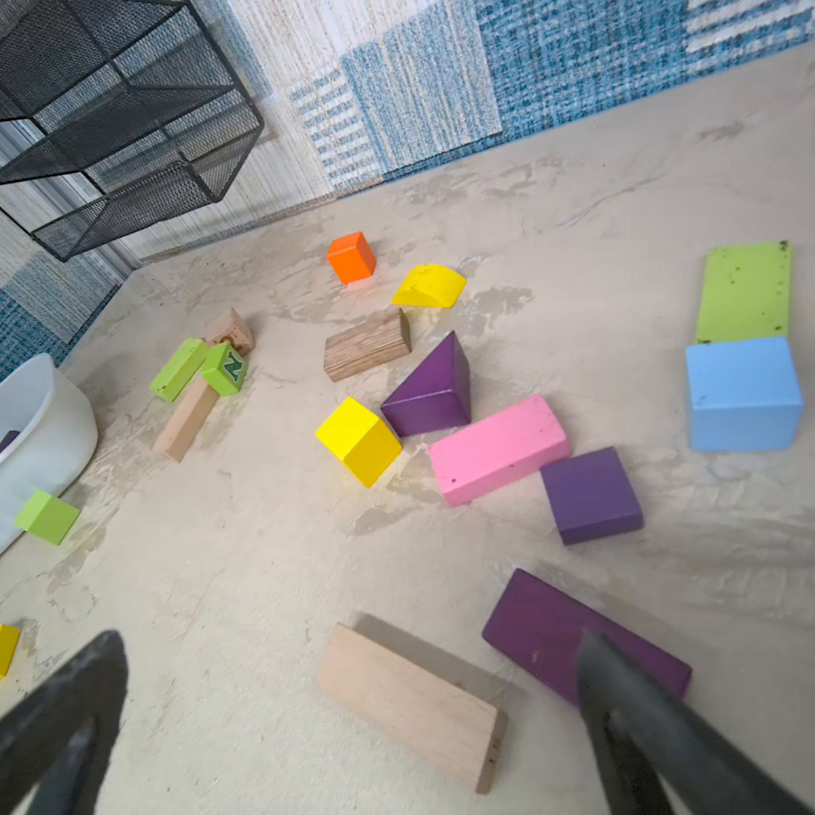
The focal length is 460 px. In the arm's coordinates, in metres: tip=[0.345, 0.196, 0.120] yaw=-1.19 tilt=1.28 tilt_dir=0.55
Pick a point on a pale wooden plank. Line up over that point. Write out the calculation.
Pale wooden plank: at (414, 706)
Where the gripper would land: (484, 751)
Gap right in the picture ≈ -0.024 m
Gap up in the picture ≈ 0.014 m
Picture right, in the arm's axes = (cos(yaw), sin(yaw)) = (cos(-1.19), sin(-1.19)) = (0.372, -0.928)
Picture up, in the arm's axes = (-sin(yaw), cos(yaw)) = (0.928, 0.372)
Move = gap right × picture right + gap up × picture up = -0.024 × (0.372, -0.928) + 0.014 × (0.928, 0.372) = (0.004, 0.027) m
New position = tip + move = (0.345, 0.196) + (0.004, 0.027) = (0.349, 0.223) m
Distance to move = √(0.004² + 0.027²) = 0.027 m
Lined up already (within 0.02 m)? 0.027 ≥ 0.02, so no
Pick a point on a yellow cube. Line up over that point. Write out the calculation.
Yellow cube: at (357, 441)
Where the gripper would land: (484, 751)
Gap right in the picture ≈ -0.037 m
Gap up in the picture ≈ 0.125 m
Picture right, in the arm's axes = (cos(yaw), sin(yaw)) = (cos(-1.19), sin(-1.19)) = (0.372, -0.928)
Picture up, in the arm's axes = (-sin(yaw), cos(yaw)) = (0.928, 0.372)
Move = gap right × picture right + gap up × picture up = -0.037 × (0.372, -0.928) + 0.125 × (0.928, 0.372) = (0.102, 0.081) m
New position = tip + move = (0.345, 0.196) + (0.102, 0.081) = (0.447, 0.277) m
Distance to move = √(0.102² + 0.081²) = 0.130 m
Lined up already (within 0.02 m)? 0.130 ≥ 0.02, so no
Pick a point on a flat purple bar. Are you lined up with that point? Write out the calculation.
Flat purple bar: at (541, 627)
Where the gripper would land: (484, 751)
Gap right in the picture ≈ 0.028 m
Gap up in the picture ≈ 0.032 m
Picture right, in the arm's axes = (cos(yaw), sin(yaw)) = (cos(-1.19), sin(-1.19)) = (0.372, -0.928)
Picture up, in the arm's axes = (-sin(yaw), cos(yaw)) = (0.928, 0.372)
Move = gap right × picture right + gap up × picture up = 0.028 × (0.372, -0.928) + 0.032 × (0.928, 0.372) = (0.040, -0.014) m
New position = tip + move = (0.345, 0.196) + (0.040, -0.014) = (0.385, 0.182) m
Distance to move = √(0.040² + (-0.014)²) = 0.042 m
Lined up (within 0.02 m)? 0.042 ≥ 0.02, so no
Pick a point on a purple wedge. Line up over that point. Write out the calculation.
Purple wedge: at (434, 390)
Where the gripper would land: (484, 751)
Gap right in the picture ≈ 0.007 m (measured in the arm's xy plane; from this camera angle, the point appears left of the landing spot)
Gap up in the picture ≈ 0.139 m
Picture right, in the arm's axes = (cos(yaw), sin(yaw)) = (cos(-1.19), sin(-1.19)) = (0.372, -0.928)
Picture up, in the arm's axes = (-sin(yaw), cos(yaw)) = (0.928, 0.372)
Move = gap right × picture right + gap up × picture up = 0.007 × (0.372, -0.928) + 0.139 × (0.928, 0.372) = (0.132, 0.045) m
New position = tip + move = (0.345, 0.196) + (0.132, 0.045) = (0.477, 0.241) m
Distance to move = √(0.132² + 0.045²) = 0.139 m
Lined up already (within 0.02 m)? 0.139 ≥ 0.02, so no
